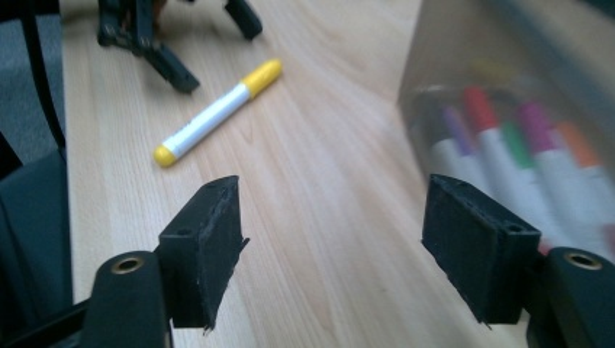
Along the viewing direction, how far away is point (15, 103)?
Answer: about 1.20 m
What's the distance to point (209, 299) from the camera position?
Answer: about 0.07 m
Give the depth of point (551, 261) relative to the camera.
Answer: about 0.06 m
